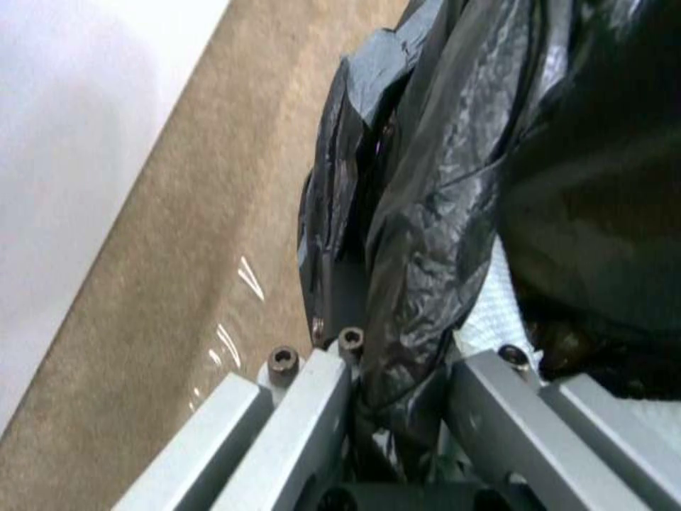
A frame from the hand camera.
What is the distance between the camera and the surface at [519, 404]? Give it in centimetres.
8.6 cm
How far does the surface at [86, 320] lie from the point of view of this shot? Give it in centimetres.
40.9 cm
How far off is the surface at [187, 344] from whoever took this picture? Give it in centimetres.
43.1 cm
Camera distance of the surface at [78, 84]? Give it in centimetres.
33.9 cm
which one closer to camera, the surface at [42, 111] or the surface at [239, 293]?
the surface at [42, 111]
